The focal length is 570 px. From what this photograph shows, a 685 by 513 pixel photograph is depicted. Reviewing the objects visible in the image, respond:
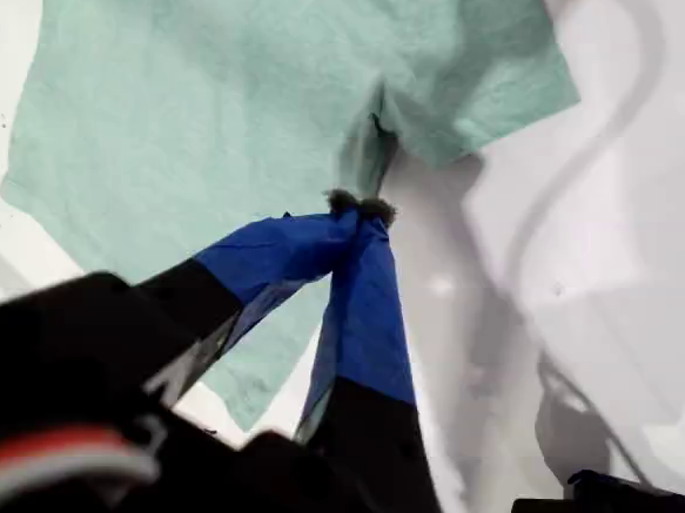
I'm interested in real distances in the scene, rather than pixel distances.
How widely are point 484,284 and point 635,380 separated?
0.284 feet

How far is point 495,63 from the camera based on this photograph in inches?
10.88

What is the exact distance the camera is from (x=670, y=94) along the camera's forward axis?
9.97 inches

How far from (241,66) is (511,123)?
155mm

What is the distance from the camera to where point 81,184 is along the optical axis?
41.2 cm

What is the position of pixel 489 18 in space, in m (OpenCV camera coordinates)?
(0.068, -0.110, 0.267)

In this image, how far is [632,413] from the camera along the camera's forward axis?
0.970ft

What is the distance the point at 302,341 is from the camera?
0.367m

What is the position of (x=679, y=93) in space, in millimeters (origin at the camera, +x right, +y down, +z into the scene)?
(146, -71, 252)

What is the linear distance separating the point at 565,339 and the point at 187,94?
25.9 cm

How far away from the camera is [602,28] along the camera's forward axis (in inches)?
10.15

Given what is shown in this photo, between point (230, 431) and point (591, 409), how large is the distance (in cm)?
23.8

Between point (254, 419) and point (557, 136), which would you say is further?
point (254, 419)

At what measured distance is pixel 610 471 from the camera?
30.7 centimetres

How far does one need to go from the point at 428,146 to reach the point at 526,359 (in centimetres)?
12.6

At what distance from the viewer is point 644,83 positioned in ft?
0.842

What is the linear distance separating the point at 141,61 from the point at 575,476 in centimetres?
34.9

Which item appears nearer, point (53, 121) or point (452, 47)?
point (452, 47)

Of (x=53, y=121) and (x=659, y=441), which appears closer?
(x=659, y=441)

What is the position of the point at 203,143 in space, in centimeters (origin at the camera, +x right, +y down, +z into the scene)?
(-8.6, -7.0, 35.9)

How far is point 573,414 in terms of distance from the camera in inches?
12.15
